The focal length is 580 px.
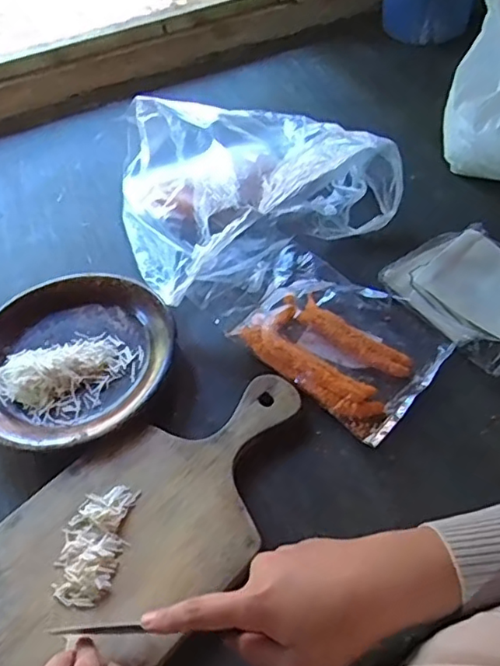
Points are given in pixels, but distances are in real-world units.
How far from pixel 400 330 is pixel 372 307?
0.03m

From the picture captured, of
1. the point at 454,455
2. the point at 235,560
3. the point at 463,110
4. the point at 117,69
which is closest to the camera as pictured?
the point at 235,560

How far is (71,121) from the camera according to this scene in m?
0.83

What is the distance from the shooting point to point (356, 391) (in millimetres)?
492

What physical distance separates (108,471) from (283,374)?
167 millimetres

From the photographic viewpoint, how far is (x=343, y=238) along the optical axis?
623 mm

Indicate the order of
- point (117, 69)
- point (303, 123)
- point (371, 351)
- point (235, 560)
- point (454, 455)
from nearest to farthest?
point (235, 560) → point (454, 455) → point (371, 351) → point (303, 123) → point (117, 69)

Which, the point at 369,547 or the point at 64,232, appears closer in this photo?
the point at 369,547

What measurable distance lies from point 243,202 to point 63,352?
0.22 m

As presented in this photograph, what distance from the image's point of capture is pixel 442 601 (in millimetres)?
325

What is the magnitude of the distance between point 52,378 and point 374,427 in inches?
11.15

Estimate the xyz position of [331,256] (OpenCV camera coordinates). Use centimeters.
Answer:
(8.6, -8.0, 60.4)

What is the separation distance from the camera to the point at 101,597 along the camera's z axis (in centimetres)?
41.5

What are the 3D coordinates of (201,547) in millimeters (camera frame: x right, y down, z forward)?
(-35, 154, 427)

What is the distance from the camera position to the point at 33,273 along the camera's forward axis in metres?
0.63

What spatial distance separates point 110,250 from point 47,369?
174 mm

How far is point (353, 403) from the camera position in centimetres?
49.0

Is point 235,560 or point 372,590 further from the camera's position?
point 235,560

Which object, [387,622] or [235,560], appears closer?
[387,622]

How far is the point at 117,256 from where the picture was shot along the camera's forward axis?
0.63 meters

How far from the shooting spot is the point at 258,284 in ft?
1.92

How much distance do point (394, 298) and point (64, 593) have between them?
375mm

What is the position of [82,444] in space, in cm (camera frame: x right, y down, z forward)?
(-13.6, 8.9, 48.0)
